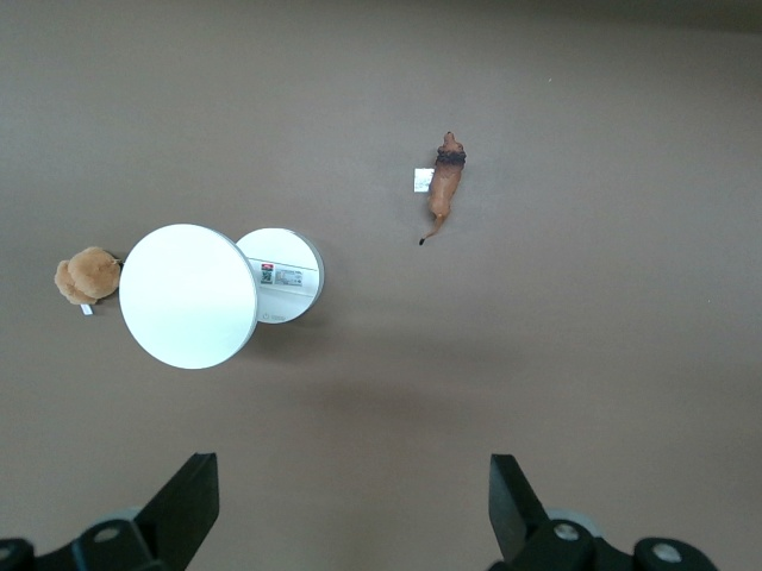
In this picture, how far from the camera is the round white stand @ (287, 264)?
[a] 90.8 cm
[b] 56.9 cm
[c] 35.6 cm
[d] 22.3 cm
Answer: [b]
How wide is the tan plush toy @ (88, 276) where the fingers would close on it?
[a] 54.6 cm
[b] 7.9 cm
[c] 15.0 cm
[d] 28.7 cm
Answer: [b]
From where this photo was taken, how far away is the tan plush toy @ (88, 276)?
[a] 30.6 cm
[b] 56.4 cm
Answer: [b]
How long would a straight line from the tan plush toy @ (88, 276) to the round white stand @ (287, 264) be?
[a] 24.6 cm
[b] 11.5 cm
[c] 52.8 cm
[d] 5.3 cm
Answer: [a]
